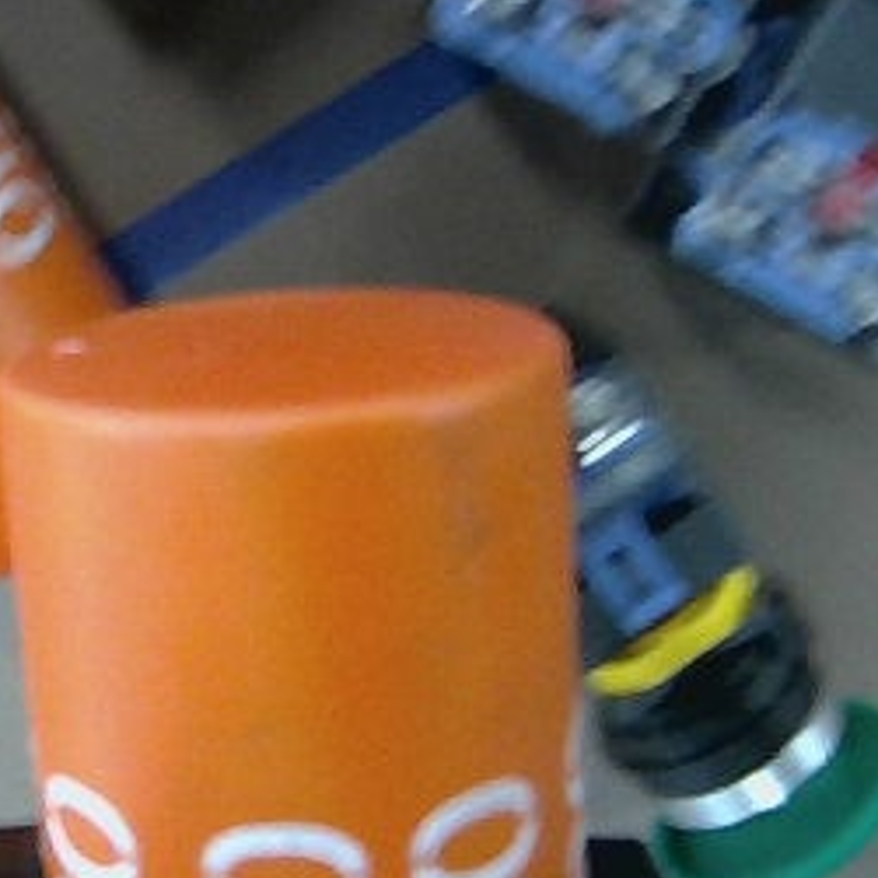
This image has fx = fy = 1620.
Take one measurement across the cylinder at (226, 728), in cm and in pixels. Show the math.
Real span: about 4.2 cm
Opposite edges: (33, 735), (578, 717)
Apparent span = sqrt((578 - 33)^2 + (735 - 717)^2) = 545 px
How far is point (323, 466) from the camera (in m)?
0.108
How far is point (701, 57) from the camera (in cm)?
19.7
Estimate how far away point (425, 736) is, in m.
0.114
